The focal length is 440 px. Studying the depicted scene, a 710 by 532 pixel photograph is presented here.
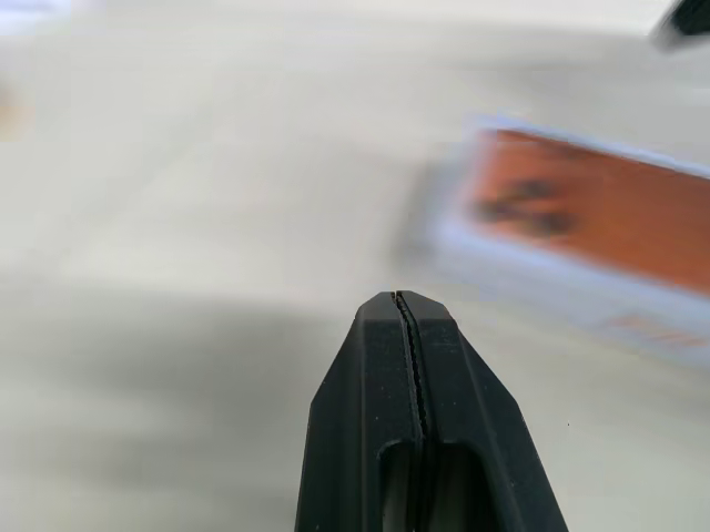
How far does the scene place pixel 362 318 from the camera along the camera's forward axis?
77 mm

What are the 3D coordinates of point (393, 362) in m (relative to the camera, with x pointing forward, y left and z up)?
(0.067, -0.006, -0.015)

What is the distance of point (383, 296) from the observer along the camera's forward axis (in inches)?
3.46

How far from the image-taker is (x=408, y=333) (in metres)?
0.07

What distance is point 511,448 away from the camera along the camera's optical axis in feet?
0.19

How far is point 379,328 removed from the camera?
7.4 cm

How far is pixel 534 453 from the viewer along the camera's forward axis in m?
0.06

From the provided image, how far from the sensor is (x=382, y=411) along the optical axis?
0.06m

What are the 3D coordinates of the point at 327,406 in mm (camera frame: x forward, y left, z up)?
(64, 4, -20)

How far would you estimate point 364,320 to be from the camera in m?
0.08

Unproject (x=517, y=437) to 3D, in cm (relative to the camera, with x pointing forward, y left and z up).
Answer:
(5.9, -2.2, -2.3)

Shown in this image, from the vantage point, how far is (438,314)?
0.251 feet
